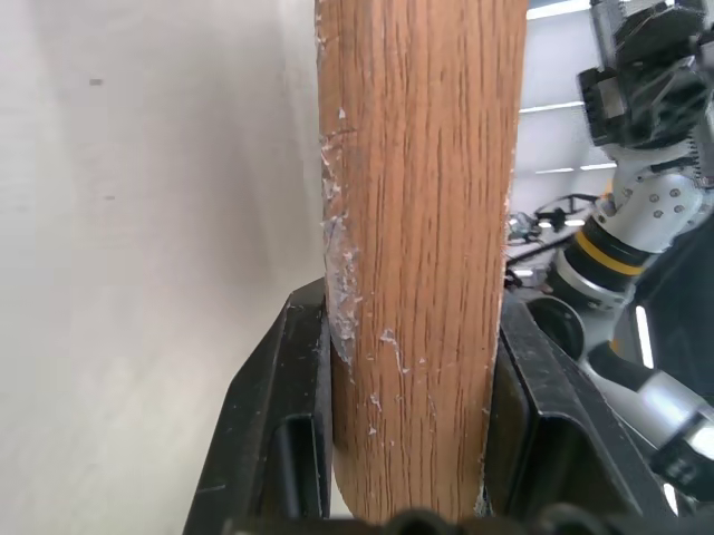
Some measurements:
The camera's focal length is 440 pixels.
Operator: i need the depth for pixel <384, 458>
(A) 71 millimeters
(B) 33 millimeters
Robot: A
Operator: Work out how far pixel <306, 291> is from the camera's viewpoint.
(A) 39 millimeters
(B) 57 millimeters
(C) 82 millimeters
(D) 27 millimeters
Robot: C
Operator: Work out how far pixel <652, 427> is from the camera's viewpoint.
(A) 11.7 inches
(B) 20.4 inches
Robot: A
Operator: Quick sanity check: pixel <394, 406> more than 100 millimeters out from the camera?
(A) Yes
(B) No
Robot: B
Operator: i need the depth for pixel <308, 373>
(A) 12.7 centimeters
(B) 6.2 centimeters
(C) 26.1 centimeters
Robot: B
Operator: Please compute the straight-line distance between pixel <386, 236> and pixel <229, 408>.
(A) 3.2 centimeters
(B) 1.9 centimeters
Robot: A
